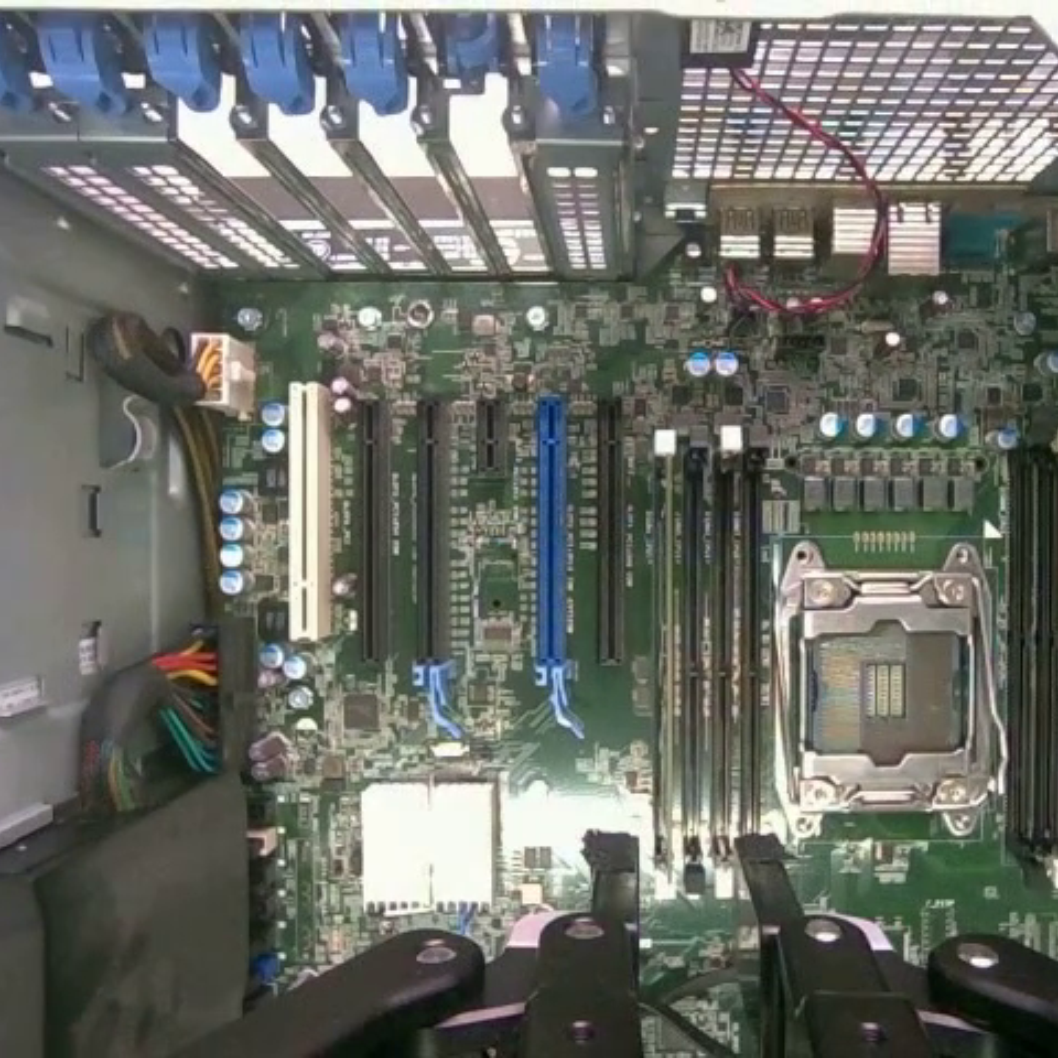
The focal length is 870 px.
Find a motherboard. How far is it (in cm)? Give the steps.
Location: (649, 560)
Endpoints: (674, 272), (674, 970)
Span in pixels = 970 - 272 = 698 px
Physical span ≈ 24.6 cm
Distance = focal length × physical span / span in pixels = 870 × 24.6 / 698 = 30.7 cm
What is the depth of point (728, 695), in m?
0.304
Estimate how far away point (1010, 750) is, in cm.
30.4
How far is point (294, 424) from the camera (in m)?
0.289
